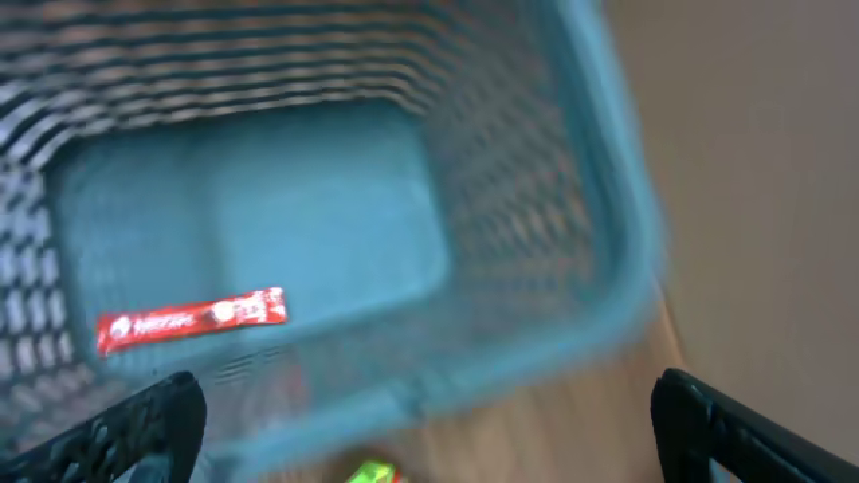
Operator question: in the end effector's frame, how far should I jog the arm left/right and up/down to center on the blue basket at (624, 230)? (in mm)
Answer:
The in-plane displacement from the gripper axis to the blue basket at (624, 230) amounts to 121 mm to the right and 40 mm down.
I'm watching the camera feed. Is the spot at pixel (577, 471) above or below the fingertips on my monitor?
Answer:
The spot at pixel (577, 471) appears below the fingertips in the image.
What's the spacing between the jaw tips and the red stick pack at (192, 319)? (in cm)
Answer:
I estimate 37.1 cm.
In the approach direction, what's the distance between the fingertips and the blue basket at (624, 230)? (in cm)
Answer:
About 17.5 cm.
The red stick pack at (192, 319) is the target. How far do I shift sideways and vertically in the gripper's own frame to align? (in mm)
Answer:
Go 217 mm to the left and 165 mm down.
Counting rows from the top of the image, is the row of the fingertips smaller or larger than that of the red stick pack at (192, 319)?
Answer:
The row number is larger for the fingertips.
